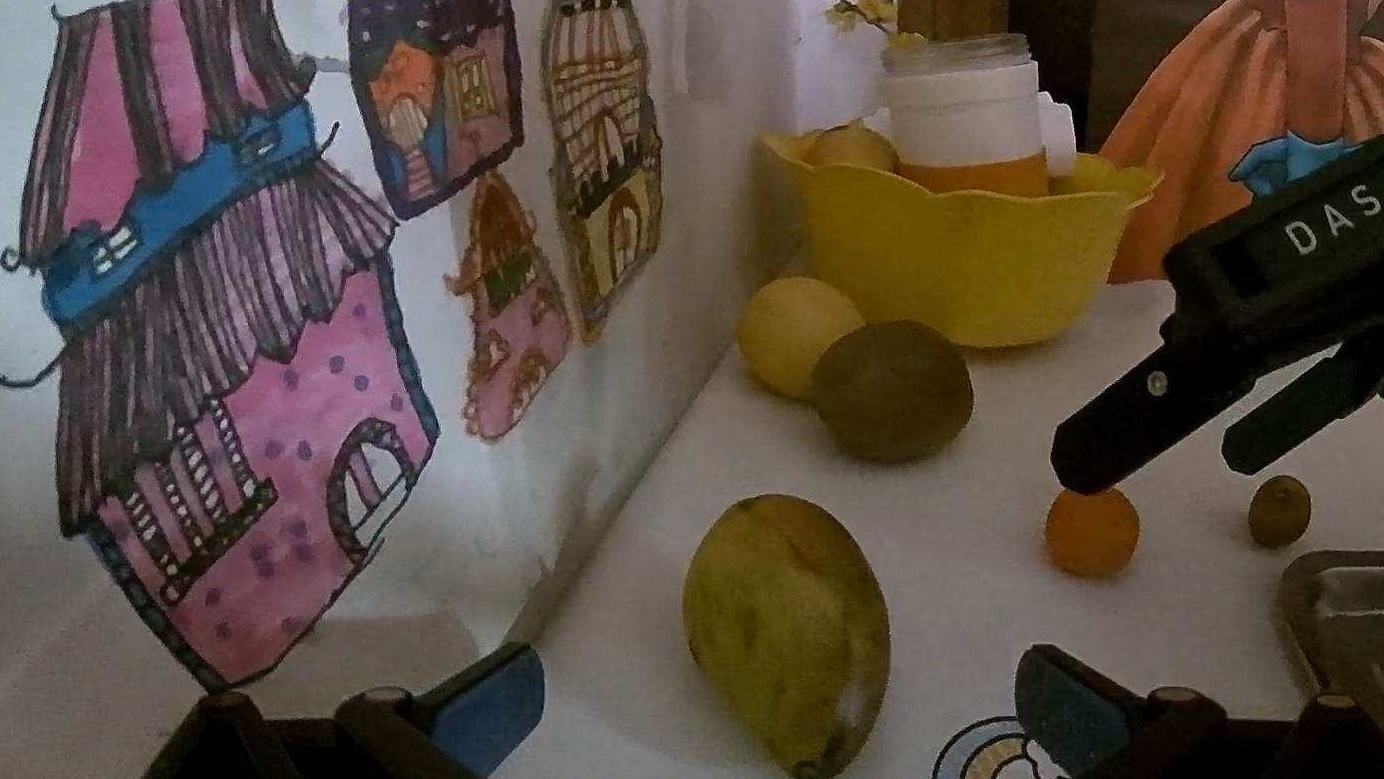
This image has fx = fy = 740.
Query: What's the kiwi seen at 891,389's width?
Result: I'd say 61 millimetres.
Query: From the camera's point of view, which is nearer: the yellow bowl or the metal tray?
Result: It's the metal tray.
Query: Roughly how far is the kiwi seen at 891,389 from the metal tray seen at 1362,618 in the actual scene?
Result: Close to 205 millimetres.
